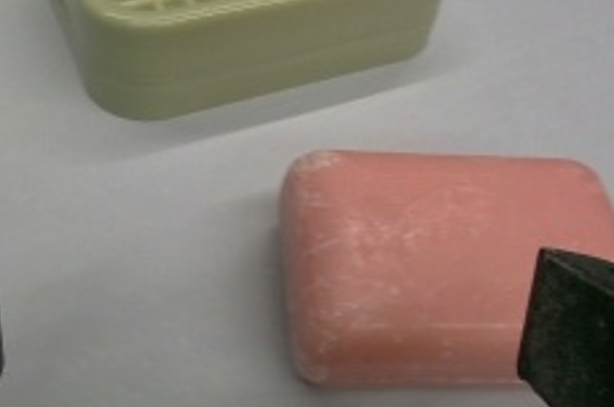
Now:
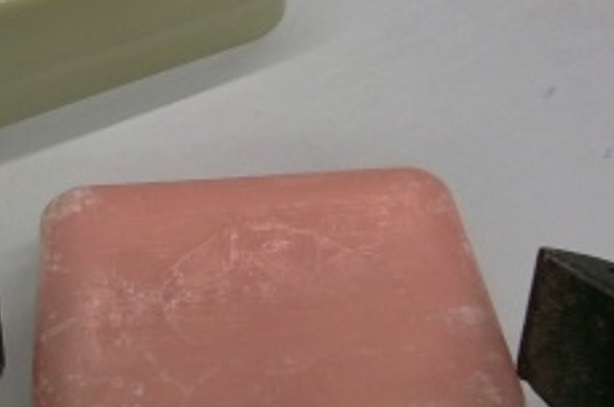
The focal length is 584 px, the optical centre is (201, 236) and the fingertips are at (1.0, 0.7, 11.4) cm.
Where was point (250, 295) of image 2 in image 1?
[465, 235]
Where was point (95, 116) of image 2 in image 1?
[285, 107]
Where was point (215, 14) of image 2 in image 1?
[384, 36]
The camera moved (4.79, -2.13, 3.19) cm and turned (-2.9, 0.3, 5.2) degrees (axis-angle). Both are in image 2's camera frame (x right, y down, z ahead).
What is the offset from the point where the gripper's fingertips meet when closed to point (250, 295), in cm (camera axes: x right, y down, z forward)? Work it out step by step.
In image 1: (465, 235)
Lens distortion: small
Corrected for the turn = (465, 235) rotated by (2.9, -0.3, -5.2) degrees = (459, 182)
Shift in x = 459 - 250 = 209 px
Pixels from centre = 459 - 201 = 258 px
Depth = (focal length * move right - pixels from centre * move ahead) / shift = (584 * 4.79 - 258 * 3.19) / 209 = (2797.36 - 823.02) / 209 = 1974.34 / 209 = 9.4 cm
Right of the camera = (x - centre x) * depth / focal length = (250 - 201) * 9.4 / 584 = 0.8 cm
Down from the camera = (y - centre y) * depth / focal length = (295 - 236) * 9.4 / 584 = 0.9 cm
From the fingertips = (right, down, depth) - fingertips = (0.8, 0.9, 9.4) - (1.0, 0.7, 11.4) = (-0.2, 0.2, -2.0) cm
Between the fingers? yes
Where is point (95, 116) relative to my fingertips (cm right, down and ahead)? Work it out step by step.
In image 1: (285, 107)
Lens distortion: small
Corrected for the turn = (285, 107) rotated by (2.9, -0.3, -5.2) degrees = (269, 69)
Shift in x = 269 - 95 = 174 px
Pixels from centre = 269 - 201 = 68 px
Depth = (focal length * move right - pixels from centre * move ahead) / shift = (584 * 4.79 - 68 * 3.19) / 174 = (2797.36 - 216.92) / 174 = 2580.44 / 174 = 14.8 cm
Right of the camera = (x - centre x) * depth / focal length = (95 - 201) * 14.8 / 584 = -2.7 cm
Down from the camera = (y - centre y) * depth / focal length = (116 - 236) * 14.8 / 584 = -3.0 cm
From the fingertips = (right, down, depth) - fingertips = (-2.7, -3.0, 14.8) - (1.0, 0.7, 11.4) = (-3.7, -3.7, 3.4) cm
Between the fingers? no
